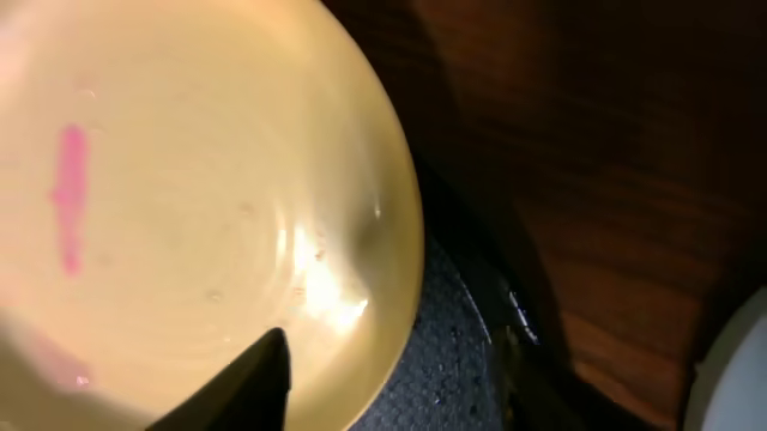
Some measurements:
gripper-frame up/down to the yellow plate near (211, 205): Up by 14 mm
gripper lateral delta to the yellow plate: Left by 63 mm
